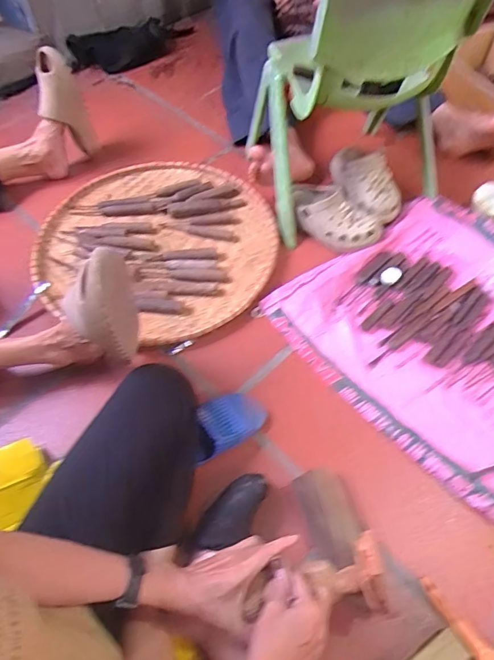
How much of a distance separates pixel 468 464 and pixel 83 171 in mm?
1066

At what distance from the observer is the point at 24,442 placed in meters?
0.69

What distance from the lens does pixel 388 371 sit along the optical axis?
2.695 ft

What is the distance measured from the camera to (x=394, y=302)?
89.8 centimetres

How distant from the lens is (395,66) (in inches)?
30.91

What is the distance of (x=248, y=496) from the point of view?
2.185 feet

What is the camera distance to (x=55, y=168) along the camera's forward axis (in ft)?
3.48

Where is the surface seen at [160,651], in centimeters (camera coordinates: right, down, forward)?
(-10.9, 40.5, 57.0)

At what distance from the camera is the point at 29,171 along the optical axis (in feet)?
3.51

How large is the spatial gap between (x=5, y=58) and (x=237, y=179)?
30.83 inches

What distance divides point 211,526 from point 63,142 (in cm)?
88.7

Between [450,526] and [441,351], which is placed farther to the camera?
[441,351]

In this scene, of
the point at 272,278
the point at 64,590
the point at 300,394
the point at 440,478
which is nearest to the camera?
the point at 64,590

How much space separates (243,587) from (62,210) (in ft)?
2.77

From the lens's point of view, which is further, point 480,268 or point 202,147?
point 202,147

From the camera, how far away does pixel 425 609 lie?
0.62 metres

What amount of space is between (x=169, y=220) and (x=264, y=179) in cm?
23.0

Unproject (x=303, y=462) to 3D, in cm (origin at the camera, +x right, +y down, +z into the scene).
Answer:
(9.6, 22.5, 76.7)

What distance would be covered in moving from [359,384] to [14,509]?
1.908 feet

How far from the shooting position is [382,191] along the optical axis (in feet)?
3.21

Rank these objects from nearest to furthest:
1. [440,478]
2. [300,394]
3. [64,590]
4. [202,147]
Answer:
[64,590]
[440,478]
[300,394]
[202,147]

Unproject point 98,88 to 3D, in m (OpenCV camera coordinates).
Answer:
(-0.423, -0.688, 1.290)

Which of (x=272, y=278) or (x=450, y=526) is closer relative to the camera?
(x=450, y=526)
